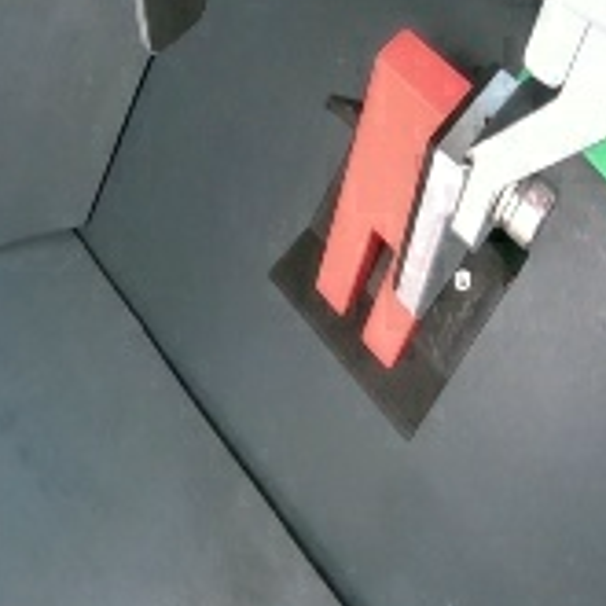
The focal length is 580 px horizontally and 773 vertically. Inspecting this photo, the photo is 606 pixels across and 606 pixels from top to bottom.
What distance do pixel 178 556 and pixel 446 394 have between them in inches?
8.33

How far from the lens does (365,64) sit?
375 millimetres

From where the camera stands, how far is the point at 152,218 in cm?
46.8

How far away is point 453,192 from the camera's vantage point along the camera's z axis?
109mm

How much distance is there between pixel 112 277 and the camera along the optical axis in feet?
1.63

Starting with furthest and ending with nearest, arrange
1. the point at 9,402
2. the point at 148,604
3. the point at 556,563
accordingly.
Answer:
the point at 9,402 → the point at 148,604 → the point at 556,563

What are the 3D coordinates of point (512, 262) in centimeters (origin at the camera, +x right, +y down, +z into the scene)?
(10.7, -1.6, 30.2)

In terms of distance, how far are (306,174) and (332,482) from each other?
0.17m

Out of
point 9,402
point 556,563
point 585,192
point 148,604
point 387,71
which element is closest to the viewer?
point 387,71

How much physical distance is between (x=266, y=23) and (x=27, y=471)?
0.31 metres

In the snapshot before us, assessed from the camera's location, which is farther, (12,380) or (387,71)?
(12,380)

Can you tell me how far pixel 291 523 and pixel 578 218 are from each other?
0.26 metres

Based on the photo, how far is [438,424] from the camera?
38.7 cm

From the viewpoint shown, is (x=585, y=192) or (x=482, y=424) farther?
(x=482, y=424)

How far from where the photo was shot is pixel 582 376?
1.138 ft

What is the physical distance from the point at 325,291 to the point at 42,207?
26.7 centimetres

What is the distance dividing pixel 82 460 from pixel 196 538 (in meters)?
0.10

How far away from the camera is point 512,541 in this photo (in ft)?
1.24

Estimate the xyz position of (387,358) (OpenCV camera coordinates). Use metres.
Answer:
(0.052, 0.025, 0.363)

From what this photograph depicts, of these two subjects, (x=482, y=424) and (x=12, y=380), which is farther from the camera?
(x=12, y=380)

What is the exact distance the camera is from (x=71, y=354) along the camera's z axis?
0.47 m

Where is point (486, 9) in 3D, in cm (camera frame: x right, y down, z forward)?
(10.9, -13.2, 34.0)

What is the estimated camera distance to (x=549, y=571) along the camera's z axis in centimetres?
37.0
